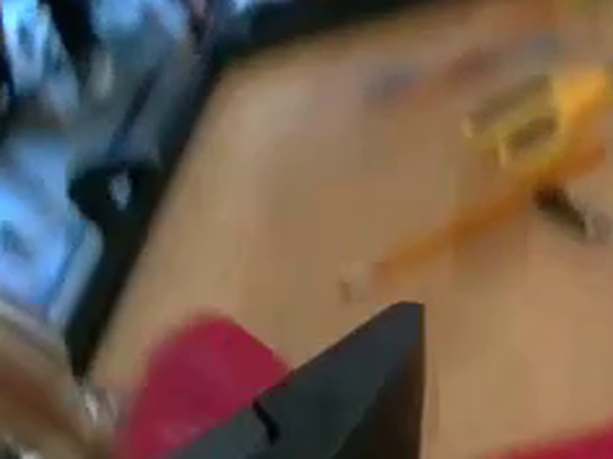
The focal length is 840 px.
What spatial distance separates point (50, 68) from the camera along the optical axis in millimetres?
2998

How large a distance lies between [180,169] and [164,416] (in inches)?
17.51

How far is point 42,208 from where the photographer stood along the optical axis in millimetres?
2644

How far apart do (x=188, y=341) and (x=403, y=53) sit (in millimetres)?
432

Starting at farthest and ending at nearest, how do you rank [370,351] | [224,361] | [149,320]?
1. [149,320]
2. [224,361]
3. [370,351]

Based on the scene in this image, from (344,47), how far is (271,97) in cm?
7.1

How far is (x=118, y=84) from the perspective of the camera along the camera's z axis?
114.10 inches

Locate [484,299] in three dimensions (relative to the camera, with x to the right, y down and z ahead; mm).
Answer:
(94, 37, 438)

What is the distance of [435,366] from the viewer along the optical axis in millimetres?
87

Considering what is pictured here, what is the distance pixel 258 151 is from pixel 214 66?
0.487ft

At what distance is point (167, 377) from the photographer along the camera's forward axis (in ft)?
0.822

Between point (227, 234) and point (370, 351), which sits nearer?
point (370, 351)

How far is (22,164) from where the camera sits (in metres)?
2.932

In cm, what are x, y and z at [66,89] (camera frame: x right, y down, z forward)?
(-77.9, -47.2, 302.1)

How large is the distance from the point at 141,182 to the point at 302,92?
13.8 cm

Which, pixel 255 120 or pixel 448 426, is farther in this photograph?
pixel 255 120

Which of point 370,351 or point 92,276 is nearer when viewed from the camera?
point 370,351

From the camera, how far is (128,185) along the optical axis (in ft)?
2.154

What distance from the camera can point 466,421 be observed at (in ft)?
1.304

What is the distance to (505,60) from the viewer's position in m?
0.570

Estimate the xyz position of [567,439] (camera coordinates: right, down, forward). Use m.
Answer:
(0.105, 0.086, 0.330)

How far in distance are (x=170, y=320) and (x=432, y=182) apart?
0.606 ft

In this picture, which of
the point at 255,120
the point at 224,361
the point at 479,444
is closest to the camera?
the point at 224,361
